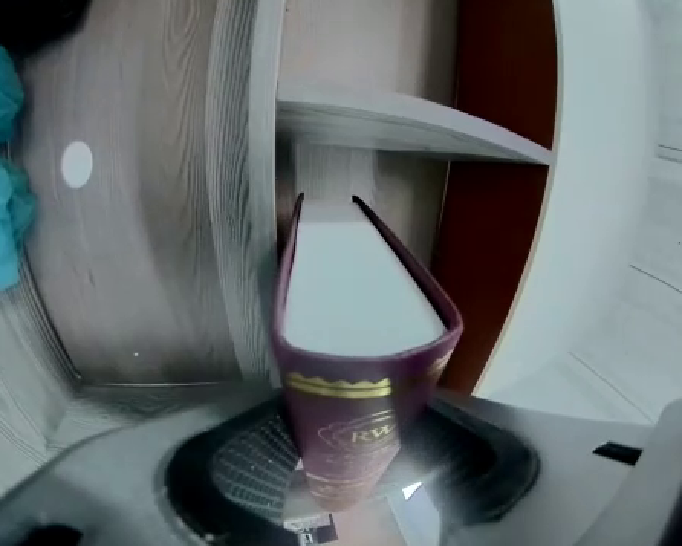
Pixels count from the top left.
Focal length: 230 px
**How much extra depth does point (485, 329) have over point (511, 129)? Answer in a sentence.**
Compared with point (511, 129), point (485, 329) is farther from the lens by 0.054 m.

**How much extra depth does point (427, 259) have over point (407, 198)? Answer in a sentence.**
Compared with point (407, 198), point (427, 259) is farther from the lens by 0.041 m.

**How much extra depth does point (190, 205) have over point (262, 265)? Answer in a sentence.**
Compared with point (262, 265), point (190, 205) is farther from the lens by 0.090 m.

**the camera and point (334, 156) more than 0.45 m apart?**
Nope.

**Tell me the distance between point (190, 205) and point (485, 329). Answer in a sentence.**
Point (190, 205) and point (485, 329) are 0.330 m apart.

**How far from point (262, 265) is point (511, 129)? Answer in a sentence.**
As the crow flies, point (511, 129) to point (262, 265) is 0.243 m.

